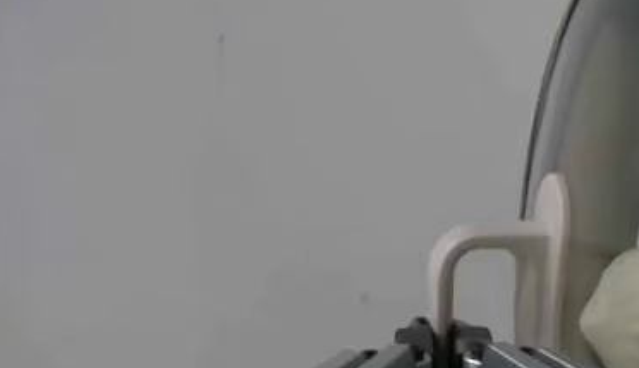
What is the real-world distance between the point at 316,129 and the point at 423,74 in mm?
106

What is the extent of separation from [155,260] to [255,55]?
19.9 cm

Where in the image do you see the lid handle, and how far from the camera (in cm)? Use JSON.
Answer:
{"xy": [502, 236], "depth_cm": 22.8}

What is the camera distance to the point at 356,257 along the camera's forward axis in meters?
0.50

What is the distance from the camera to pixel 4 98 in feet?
1.77

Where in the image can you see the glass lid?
(612,69)

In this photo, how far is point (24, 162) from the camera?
536 millimetres

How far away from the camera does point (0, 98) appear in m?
0.54

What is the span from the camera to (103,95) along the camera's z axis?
1.740 feet

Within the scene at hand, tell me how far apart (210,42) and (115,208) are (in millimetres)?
167

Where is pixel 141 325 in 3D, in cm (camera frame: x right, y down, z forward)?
(-15.3, 12.4, 51.8)

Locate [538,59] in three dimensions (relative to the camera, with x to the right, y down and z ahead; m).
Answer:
(0.197, -0.113, 0.491)

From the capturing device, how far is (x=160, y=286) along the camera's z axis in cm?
51.8

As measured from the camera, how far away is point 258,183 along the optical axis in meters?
0.51

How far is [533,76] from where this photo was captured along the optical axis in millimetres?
491

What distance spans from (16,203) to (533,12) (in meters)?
0.49
